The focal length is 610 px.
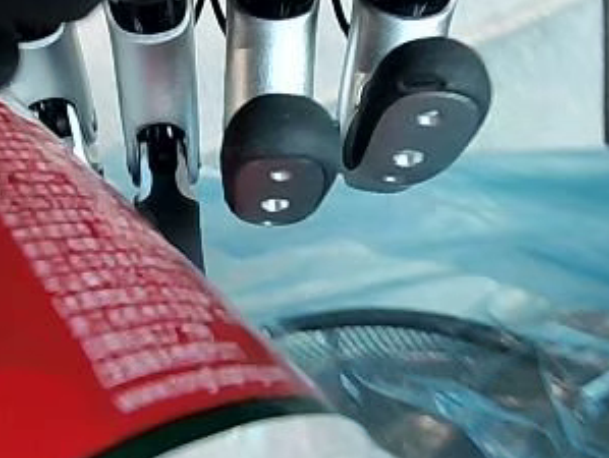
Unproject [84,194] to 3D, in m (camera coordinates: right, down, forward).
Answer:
(-0.029, -0.004, 0.078)

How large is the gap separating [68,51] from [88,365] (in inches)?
3.13

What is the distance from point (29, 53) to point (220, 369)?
7.7 cm

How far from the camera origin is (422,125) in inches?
4.64

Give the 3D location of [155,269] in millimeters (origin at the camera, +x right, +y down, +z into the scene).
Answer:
(-18, 5, 74)

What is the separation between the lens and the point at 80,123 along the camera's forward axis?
0.127m

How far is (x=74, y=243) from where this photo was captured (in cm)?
6.9

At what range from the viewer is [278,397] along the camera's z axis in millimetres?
68

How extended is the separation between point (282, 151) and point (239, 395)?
0.061 metres

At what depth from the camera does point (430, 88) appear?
11.0cm

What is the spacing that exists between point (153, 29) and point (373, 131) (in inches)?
1.80

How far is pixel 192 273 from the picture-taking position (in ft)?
0.265

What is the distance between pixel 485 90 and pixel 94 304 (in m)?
0.084

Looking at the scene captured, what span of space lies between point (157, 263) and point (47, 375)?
0.023 metres

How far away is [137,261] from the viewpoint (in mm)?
73

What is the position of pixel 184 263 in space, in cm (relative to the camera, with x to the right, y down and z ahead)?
(-1.6, 0.5, 8.2)

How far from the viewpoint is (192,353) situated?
0.066 meters

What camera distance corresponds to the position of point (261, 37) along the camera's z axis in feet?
0.371
